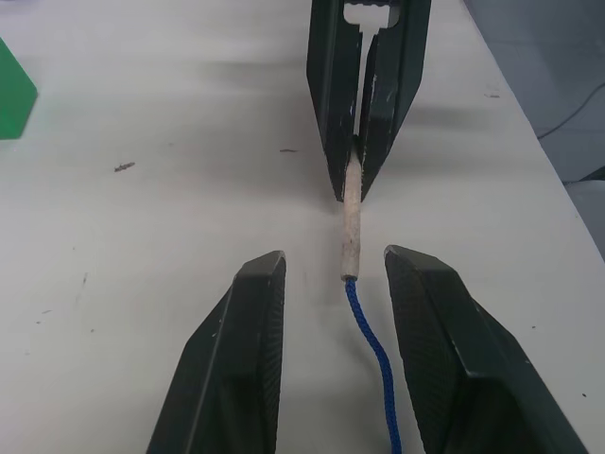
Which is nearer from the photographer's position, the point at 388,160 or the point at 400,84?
the point at 400,84

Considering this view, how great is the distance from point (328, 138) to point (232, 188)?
1.61 inches

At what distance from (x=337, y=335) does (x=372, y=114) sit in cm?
6.4

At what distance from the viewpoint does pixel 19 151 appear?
144mm

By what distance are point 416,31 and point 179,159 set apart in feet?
0.302

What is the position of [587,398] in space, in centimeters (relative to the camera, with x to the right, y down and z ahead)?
(7.6, 4.6, 9.8)

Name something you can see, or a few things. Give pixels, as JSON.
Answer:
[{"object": "lace", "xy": [350, 213]}]

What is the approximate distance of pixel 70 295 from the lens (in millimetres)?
112

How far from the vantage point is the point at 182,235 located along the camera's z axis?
0.123 m

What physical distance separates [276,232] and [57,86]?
127 mm

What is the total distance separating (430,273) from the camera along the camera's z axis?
7.4 cm

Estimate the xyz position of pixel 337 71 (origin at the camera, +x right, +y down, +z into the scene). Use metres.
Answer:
(0.010, -0.045, 0.108)

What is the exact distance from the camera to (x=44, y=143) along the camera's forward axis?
14.6 centimetres

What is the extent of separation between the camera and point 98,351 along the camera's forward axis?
0.103 m

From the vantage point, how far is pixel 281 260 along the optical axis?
0.089 metres

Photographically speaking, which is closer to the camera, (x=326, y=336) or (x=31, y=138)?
(x=326, y=336)

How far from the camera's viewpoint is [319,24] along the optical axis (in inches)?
4.20

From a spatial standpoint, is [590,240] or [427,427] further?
[590,240]
